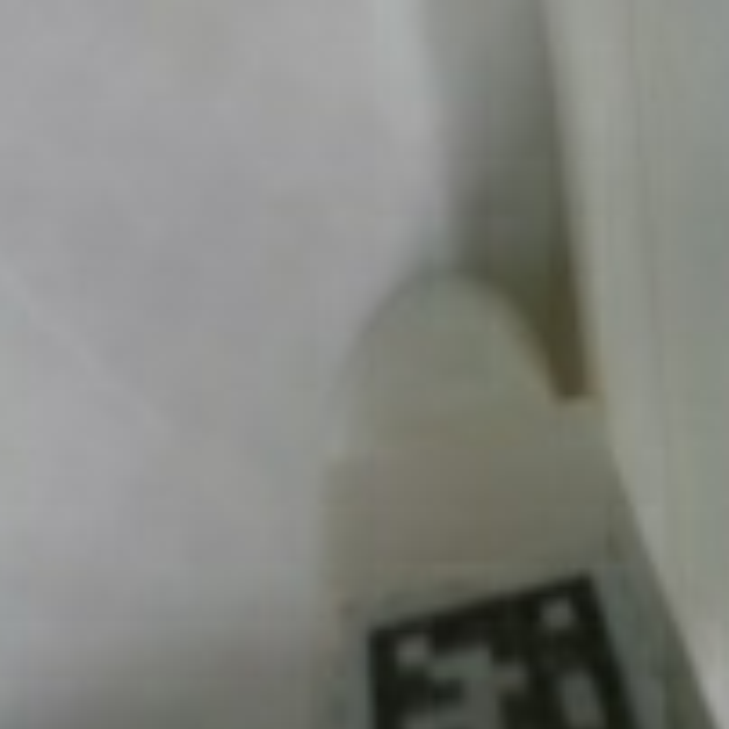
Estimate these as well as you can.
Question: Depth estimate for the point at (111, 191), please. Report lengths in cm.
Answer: 14.4

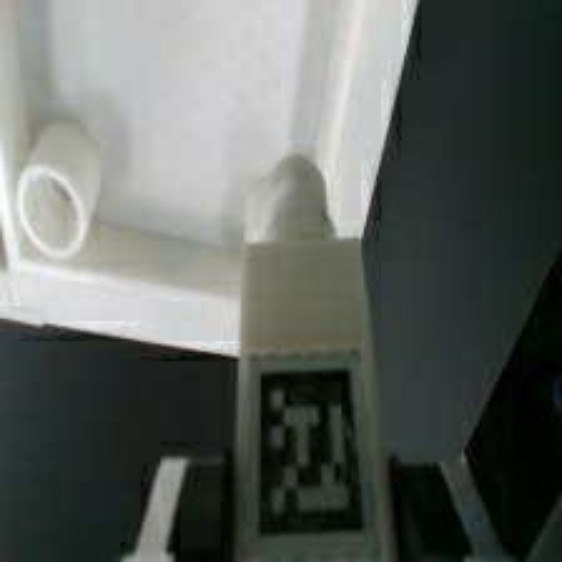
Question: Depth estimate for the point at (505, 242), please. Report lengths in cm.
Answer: 26.3

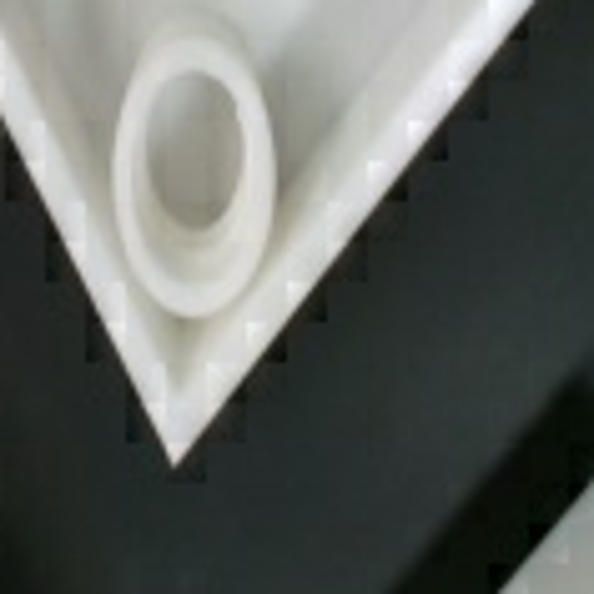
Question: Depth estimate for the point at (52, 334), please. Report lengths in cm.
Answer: 18.7

